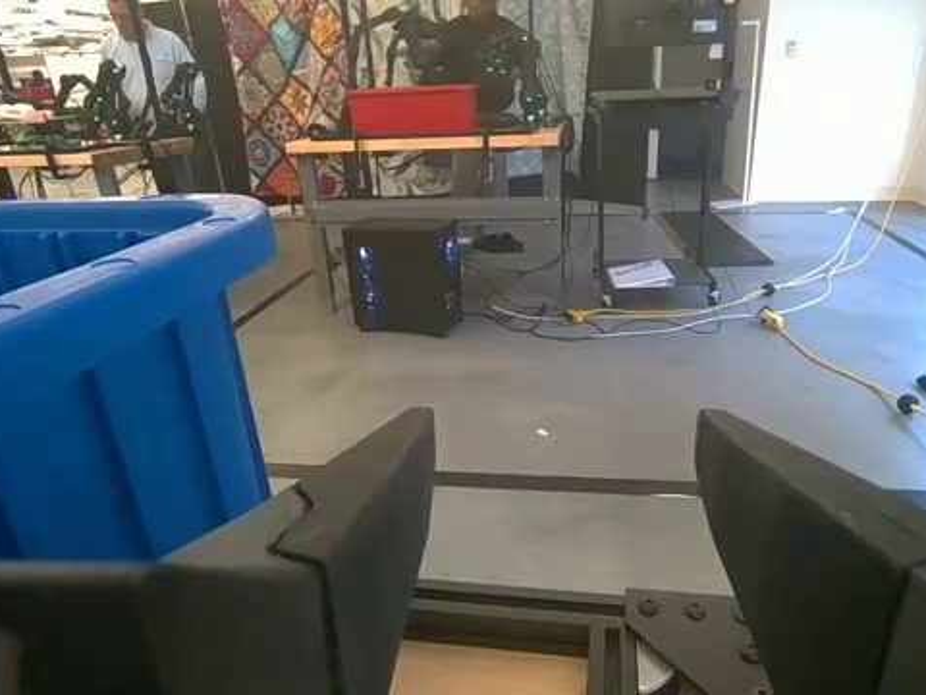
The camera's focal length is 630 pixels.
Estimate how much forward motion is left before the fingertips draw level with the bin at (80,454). 3.0 centimeters
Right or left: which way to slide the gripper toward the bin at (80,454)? left
